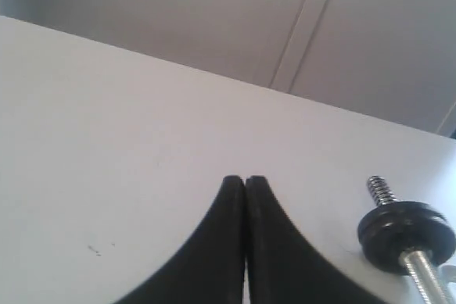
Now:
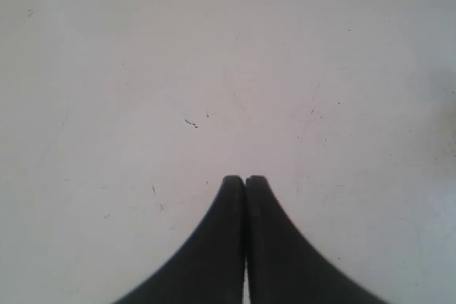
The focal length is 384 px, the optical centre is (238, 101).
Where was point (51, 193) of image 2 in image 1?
out of view
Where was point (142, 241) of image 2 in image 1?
out of view
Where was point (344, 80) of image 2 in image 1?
hidden
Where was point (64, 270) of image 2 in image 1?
out of view
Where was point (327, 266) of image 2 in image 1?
on the gripper
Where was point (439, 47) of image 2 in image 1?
[334, 199]
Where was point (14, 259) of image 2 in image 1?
out of view
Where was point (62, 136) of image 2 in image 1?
out of view
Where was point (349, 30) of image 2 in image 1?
[261, 170]
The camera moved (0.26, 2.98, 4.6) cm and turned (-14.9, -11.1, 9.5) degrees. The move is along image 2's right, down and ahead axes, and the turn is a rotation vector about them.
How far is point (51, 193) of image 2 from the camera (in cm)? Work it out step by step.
Match in image 1: out of view, so can't triangulate
Estimated depth ≈ 25.9 cm
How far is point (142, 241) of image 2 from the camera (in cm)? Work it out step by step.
Match in image 1: out of view, so can't triangulate
Estimated depth ≈ 23.7 cm
